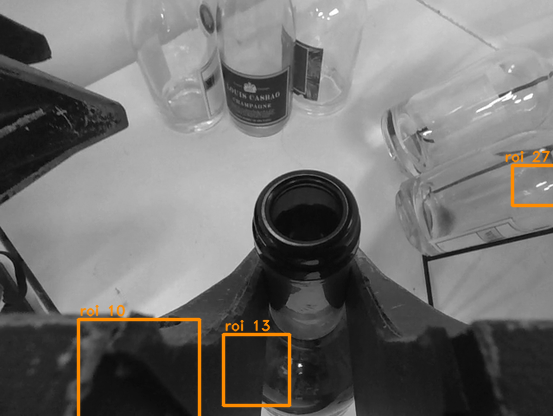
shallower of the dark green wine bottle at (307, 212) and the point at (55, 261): dark green wine bottle at (307, 212)
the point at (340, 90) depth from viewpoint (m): 0.474
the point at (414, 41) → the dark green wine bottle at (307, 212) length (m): 0.584
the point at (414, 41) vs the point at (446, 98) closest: point at (446, 98)
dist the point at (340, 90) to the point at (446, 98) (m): 0.134
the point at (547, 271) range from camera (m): 0.401
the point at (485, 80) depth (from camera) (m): 0.371
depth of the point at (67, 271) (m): 0.403
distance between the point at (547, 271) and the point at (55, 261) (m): 0.545
